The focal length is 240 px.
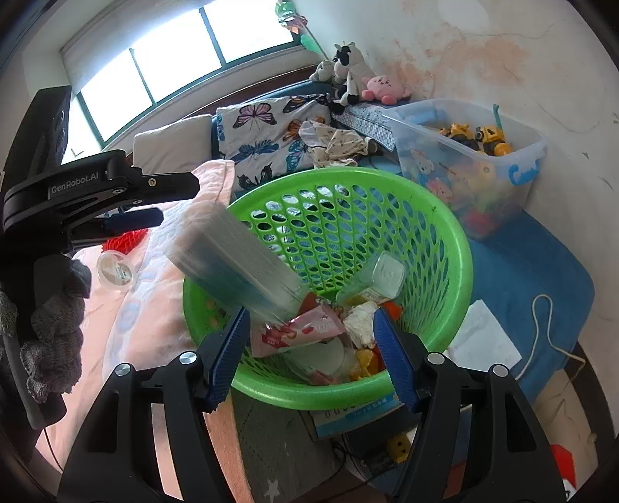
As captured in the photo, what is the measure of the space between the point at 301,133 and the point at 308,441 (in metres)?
1.103

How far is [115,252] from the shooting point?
10.74 inches

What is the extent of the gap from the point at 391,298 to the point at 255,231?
19.4 cm

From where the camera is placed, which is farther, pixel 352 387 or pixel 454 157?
pixel 454 157

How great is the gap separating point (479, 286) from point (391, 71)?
998mm

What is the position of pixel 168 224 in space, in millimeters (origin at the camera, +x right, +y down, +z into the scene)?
(-254, -44, 369)

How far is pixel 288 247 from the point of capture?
0.353 meters

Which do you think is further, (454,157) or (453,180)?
(453,180)

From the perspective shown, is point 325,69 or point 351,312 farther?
point 325,69

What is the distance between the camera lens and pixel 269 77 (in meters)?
1.535

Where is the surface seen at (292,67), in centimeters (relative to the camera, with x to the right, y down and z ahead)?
(-15.7, -148.6, 152.2)

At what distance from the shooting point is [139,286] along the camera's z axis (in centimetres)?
27.2

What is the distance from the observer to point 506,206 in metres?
0.438

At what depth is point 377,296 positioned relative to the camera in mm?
300

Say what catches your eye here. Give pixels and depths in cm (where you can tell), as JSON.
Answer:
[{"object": "pink wrapper", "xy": [298, 333]}, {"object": "clear bottle", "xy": [375, 279]}, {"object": "cord", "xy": [537, 327]}, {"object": "basket", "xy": [457, 248], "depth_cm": 18.0}]

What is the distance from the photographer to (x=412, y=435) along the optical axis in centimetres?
24.7

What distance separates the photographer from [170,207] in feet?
1.392

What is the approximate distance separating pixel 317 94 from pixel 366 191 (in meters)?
1.125
